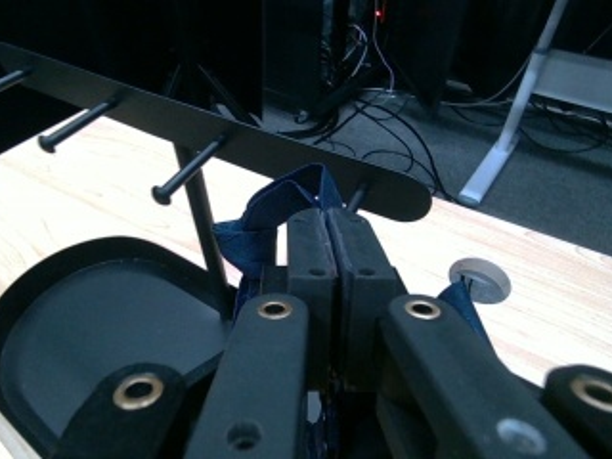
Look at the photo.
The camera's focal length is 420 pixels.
At which pixel can you see a rack, and how far away, in m? Write 'skip' for anything that's not in the picture.

<201, 119>, 0.2 m

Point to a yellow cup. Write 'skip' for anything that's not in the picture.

skip

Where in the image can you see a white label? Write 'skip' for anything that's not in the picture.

skip

Compared with point <282, 138>, is point <379, 100> closer to the camera?

no

depth of point <465, 197>
(in m) No need to be exact. Leave out the unit.

1.4

